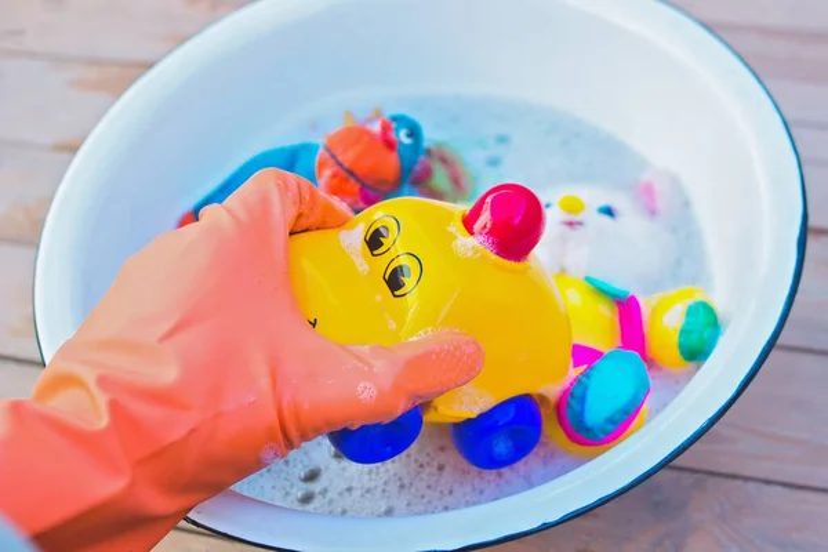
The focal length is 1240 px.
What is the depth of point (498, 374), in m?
0.667
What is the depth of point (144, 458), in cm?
58.2
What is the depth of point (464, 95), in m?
0.939
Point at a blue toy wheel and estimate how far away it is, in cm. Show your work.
Position in the image: (378, 439)
Endpoints: (338, 450), (421, 427)
Span in pixels = √((421 − 338)² + (450 − 427)²) = 86 px
Physical span ≈ 4.6 cm
Depth = focal length × physical span / span in pixels = 1240 × 4.6 / 86 = 66.3 cm
